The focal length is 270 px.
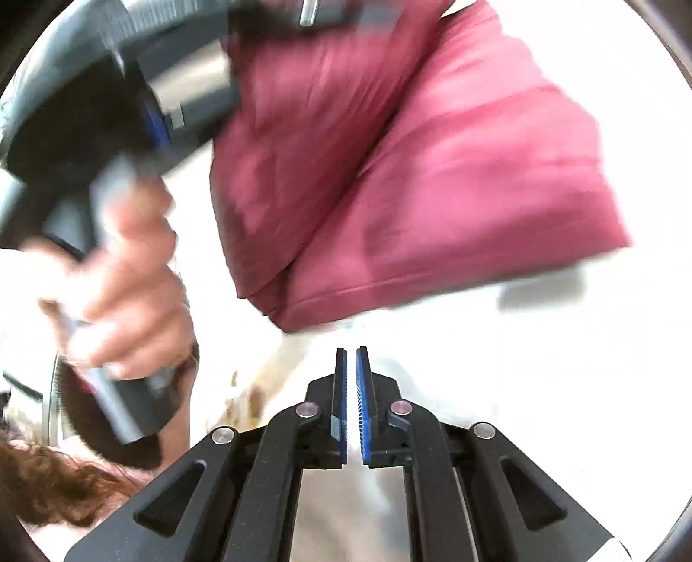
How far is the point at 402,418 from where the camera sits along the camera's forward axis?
0.070 m

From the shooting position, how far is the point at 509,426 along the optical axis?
0.268ft

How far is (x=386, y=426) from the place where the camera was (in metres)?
0.071

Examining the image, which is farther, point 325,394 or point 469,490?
point 325,394

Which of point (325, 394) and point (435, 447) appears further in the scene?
point (325, 394)

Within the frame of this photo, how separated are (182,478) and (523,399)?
118 millimetres

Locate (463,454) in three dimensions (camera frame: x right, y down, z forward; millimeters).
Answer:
(33, 48, 60)

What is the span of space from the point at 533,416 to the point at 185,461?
0.119 m

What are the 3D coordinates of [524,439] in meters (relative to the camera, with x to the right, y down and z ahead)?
(0.069, 0.059, 0.074)

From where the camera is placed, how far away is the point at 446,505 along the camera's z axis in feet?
0.127

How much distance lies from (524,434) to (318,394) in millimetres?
83

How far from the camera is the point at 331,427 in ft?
0.238

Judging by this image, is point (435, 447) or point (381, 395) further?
point (381, 395)

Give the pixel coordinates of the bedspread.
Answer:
[541, 368]

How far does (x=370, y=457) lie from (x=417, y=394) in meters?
0.062

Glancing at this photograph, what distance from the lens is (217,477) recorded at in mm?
47

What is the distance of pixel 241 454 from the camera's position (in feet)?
0.204

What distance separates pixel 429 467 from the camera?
51mm
